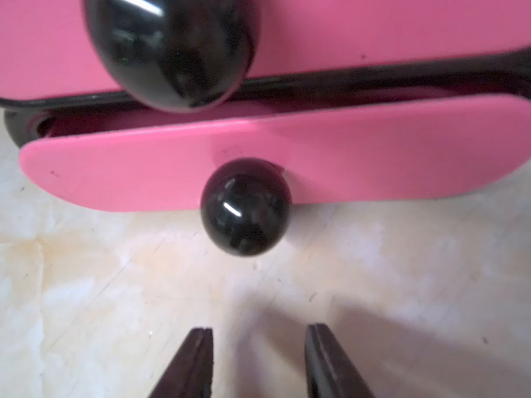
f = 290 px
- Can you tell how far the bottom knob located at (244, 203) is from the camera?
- around 8.8 cm
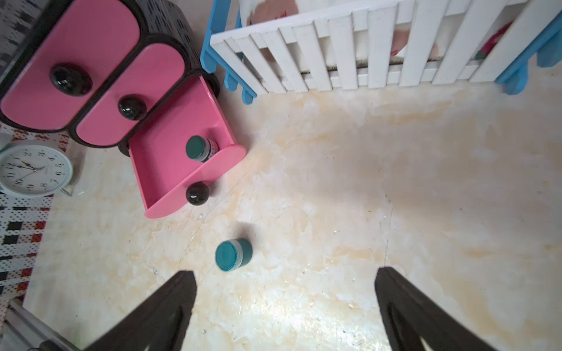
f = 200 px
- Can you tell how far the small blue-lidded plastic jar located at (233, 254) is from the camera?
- around 23.1 cm
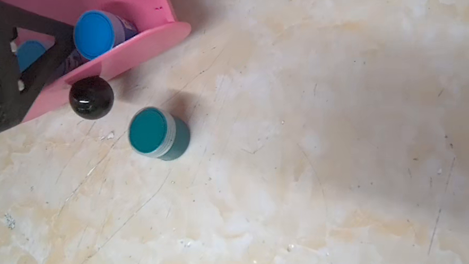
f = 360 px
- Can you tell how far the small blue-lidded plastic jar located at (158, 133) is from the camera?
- around 25.3 cm
